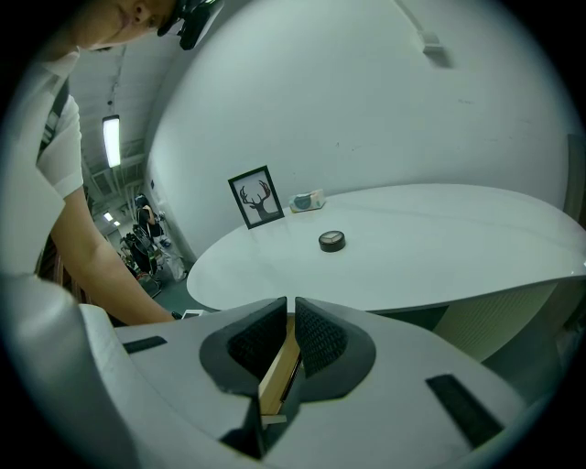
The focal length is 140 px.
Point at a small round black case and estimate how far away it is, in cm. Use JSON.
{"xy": [331, 241], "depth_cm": 24.1}
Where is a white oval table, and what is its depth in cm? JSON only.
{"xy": [412, 248], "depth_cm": 17.4}
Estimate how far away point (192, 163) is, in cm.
104.2
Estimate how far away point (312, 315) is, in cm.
8.5
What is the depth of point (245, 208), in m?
0.509
